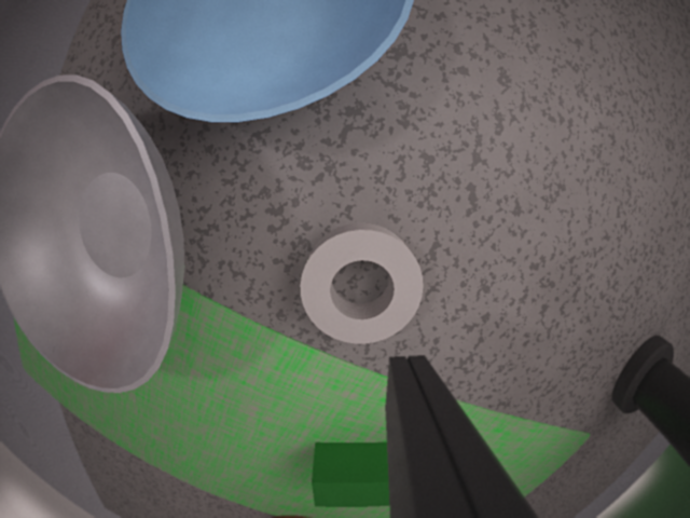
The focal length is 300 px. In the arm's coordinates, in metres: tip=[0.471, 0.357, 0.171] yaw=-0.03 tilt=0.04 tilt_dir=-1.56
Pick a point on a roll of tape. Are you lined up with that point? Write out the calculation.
Roll of tape: pixel (372, 313)
Where the gripper would land: (374, 273)
Offset right in the picture ≈ -0.002 m
Offset up in the picture ≈ -0.017 m
Picture right, in the arm's axes = (cos(yaw), sin(yaw)) = (cos(-0.03), sin(-0.03)) = (1.000, -0.030)
Picture up, in the arm's axes = (-sin(yaw), cos(yaw)) = (0.030, 1.000)
Move = offset right × picture right + offset up × picture up = -0.002 × (1.000, -0.030) + (-0.017) × (0.030, 1.000) = (-0.003, -0.017) m
New position = tip + move = (0.471, 0.357) + (-0.003, -0.017) = (0.468, 0.340) m
Distance to move = √((-0.003)² + (-0.017)²) = 0.017 m
Lined up (within 0.02 m)? 0.017 < 0.02, so yes
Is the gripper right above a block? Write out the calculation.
Block: pixel (350, 475)
Where the gripper would land: (374, 273)
Offset right in the picture ≈ -0.014 m
Offset up in the picture ≈ -0.139 m
Picture right, in the arm's axes = (cos(yaw), sin(yaw)) = (cos(-0.03), sin(-0.03)) = (1.000, -0.030)
Picture up, in the arm's axes = (-sin(yaw), cos(yaw)) = (0.030, 1.000)
Move = offset right × picture right + offset up × picture up = -0.014 × (1.000, -0.030) + (-0.139) × (0.030, 1.000) = (-0.018, -0.139) m
New position = tip + move = (0.471, 0.357) + (-0.018, -0.139) = (0.453, 0.218) m
Distance to move = √((-0.018)² + (-0.139)²) = 0.140 m
Lined up (within 0.02 m)? 0.140 ≥ 0.02, so no
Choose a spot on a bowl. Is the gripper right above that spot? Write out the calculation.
Bowl: pixel (88, 234)
Where the gripper would land: (374, 273)
Offset right in the picture ≈ -0.189 m
Offset up in the picture ≈ 0.028 m
Picture right, in the arm's axes = (cos(yaw), sin(yaw)) = (cos(-0.03), sin(-0.03)) = (1.000, -0.030)
Picture up, in the arm's axes = (-sin(yaw), cos(yaw)) = (0.030, 1.000)
Move = offset right × picture right + offset up × picture up = -0.189 × (1.000, -0.030) + 0.028 × (0.030, 1.000) = (-0.188, 0.034) m
New position = tip + move = (0.471, 0.357) + (-0.188, 0.034) = (0.283, 0.391) m
Distance to move = √((-0.188)² + 0.034²) = 0.191 m
Lined up (within 0.02 m)? 0.191 ≥ 0.02, so no
